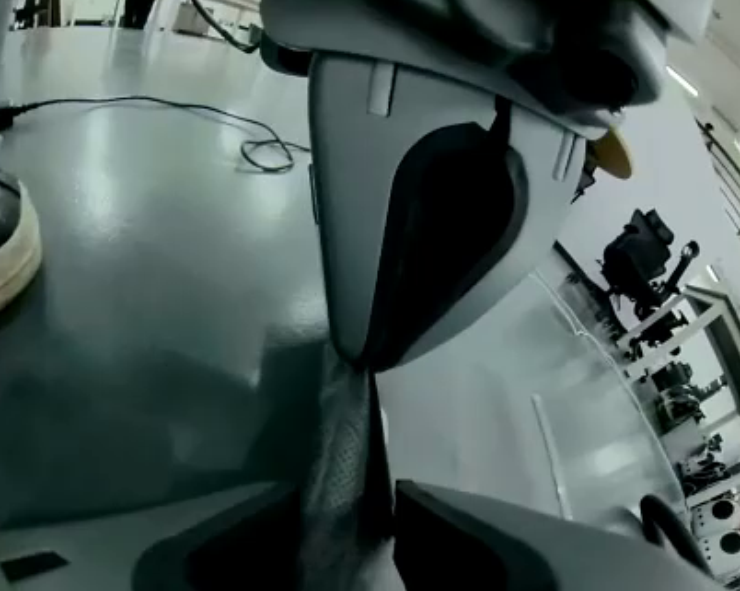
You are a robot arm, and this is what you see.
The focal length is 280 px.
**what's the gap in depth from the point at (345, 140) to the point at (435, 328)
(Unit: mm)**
40 mm, approximately.

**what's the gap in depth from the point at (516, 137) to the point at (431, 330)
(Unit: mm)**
29 mm, approximately.

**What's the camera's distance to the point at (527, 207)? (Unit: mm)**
95 mm from the camera.

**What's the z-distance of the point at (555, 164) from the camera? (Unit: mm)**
It's 88 mm away.

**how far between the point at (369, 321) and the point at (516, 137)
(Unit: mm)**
roughly 84 mm

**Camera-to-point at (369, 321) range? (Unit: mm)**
Roughly 108 mm from the viewpoint.

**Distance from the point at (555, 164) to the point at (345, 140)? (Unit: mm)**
Looks like 73 mm.

